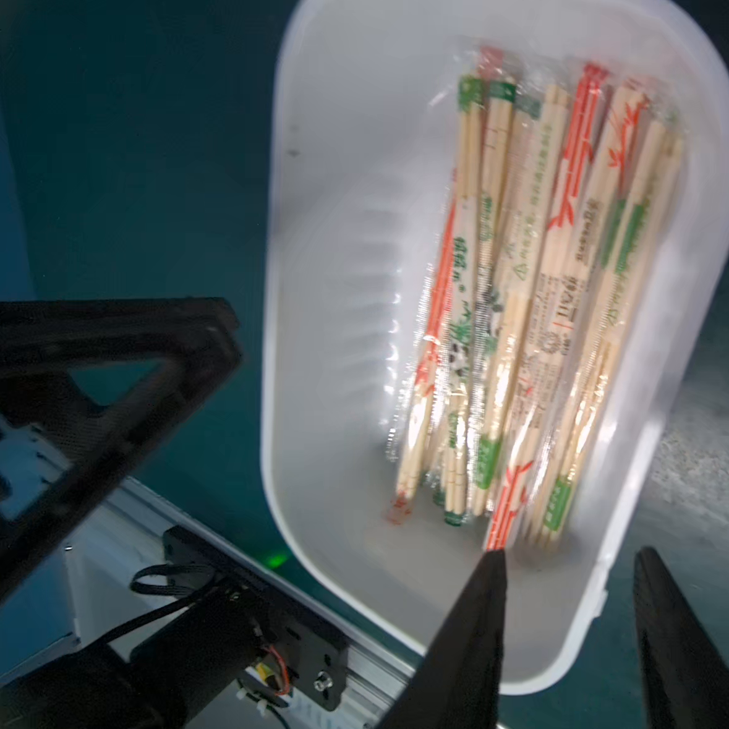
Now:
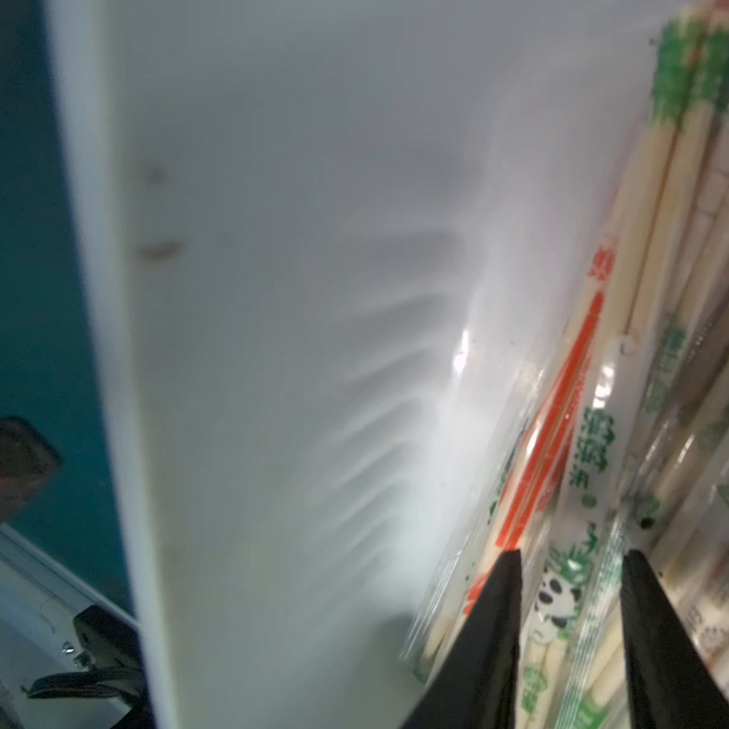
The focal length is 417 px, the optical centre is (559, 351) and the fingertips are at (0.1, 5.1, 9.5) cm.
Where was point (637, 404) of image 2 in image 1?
[475, 234]
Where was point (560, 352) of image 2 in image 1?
[445, 220]
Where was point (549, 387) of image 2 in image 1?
[442, 239]
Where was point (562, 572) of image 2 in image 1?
[457, 337]
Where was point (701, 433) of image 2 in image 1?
[505, 247]
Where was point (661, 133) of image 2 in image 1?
[463, 115]
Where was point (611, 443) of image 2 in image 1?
[466, 253]
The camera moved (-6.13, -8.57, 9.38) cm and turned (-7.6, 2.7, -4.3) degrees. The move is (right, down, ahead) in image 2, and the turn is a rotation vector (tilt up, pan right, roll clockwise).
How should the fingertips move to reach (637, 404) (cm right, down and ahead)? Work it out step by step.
Same point in image 1: (475, 234)
Lens distortion: small, but non-square pixels can throw off triangulation
Depth ≈ 8.8 cm
Right of the camera = (x - centre x) * depth / focal length = (637 - 559) * 8.8 / 417 = 1.6 cm
Down from the camera = (y - centre y) * depth / focal length = (404 - 351) * 8.8 / 417 = 1.1 cm
Offset = (right, down, depth) - fingertips = (1.6, 1.1, 8.8) - (0.1, 5.1, 9.5) = (1.5, -4.0, -0.7) cm
Between the fingers? no
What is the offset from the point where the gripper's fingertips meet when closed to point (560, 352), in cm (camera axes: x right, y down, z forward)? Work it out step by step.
Same point in image 1: (445, 220)
Lens distortion: small, but non-square pixels can throw off triangulation
Depth ≈ 9.6 cm
Right of the camera = (x - centre x) * depth / focal length = (560 - 559) * 9.6 / 417 = 0.0 cm
Down from the camera = (y - centre y) * depth / focal length = (352 - 351) * 9.6 / 417 = 0.0 cm
Offset = (right, down, depth) - fingertips = (0.0, 0.0, 9.6) - (0.1, 5.1, 9.5) = (-0.1, -5.1, 0.1) cm
Between the fingers? no
